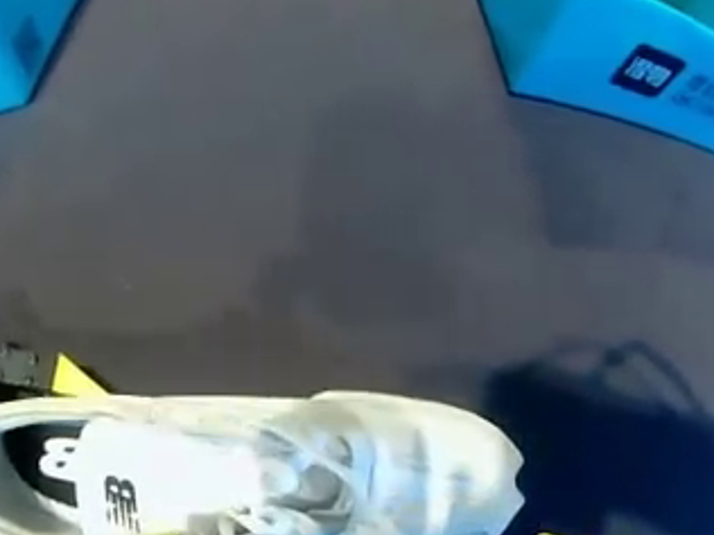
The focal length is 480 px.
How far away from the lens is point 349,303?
0.288 meters

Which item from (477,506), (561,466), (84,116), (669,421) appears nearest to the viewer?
(477,506)

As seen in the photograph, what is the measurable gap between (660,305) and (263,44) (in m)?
0.382

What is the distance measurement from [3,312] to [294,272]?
0.671 ft

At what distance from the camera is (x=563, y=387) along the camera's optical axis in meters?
0.285

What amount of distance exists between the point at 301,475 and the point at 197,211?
0.644 ft

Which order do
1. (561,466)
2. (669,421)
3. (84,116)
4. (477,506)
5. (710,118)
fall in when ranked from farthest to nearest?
(710,118) → (84,116) → (669,421) → (561,466) → (477,506)

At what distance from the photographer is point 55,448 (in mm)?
192

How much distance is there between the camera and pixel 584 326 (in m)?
0.304

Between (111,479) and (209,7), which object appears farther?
(209,7)

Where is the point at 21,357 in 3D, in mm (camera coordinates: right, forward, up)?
(-187, 214, -39)

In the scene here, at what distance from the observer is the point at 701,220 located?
365mm

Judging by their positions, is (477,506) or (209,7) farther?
(209,7)

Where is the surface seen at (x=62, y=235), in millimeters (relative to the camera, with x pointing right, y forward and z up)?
(-201, 283, 32)

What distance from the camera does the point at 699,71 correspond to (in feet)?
1.012

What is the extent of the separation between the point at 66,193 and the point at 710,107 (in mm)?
550

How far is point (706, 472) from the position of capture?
27.5cm

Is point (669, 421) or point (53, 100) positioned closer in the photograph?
point (669, 421)

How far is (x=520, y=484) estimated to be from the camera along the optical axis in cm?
25.7

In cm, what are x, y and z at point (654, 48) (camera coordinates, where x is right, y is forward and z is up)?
(23.1, 30.0, 19.1)

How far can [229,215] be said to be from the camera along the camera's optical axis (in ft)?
0.986

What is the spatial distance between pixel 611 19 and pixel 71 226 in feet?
1.338

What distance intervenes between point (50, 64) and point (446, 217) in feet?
1.228
